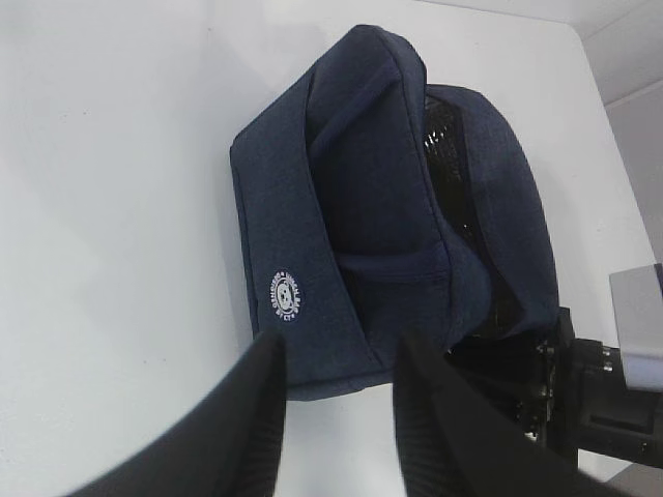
The spot at (x=252, y=315) or the spot at (x=478, y=474): which one is nearer the camera?
spot at (x=478, y=474)
does the spot at (x=67, y=455) exceed 0.41 m in distance from the camera
no
Which of the spot at (x=131, y=449) and the spot at (x=447, y=468) is at the front, depth-wise?
spot at (x=447, y=468)
Less than 0.2 m from the camera: is that where the spot at (x=89, y=462) is?
no
From where this photo was taken, how far away is the spot at (x=238, y=241), in m?
0.345
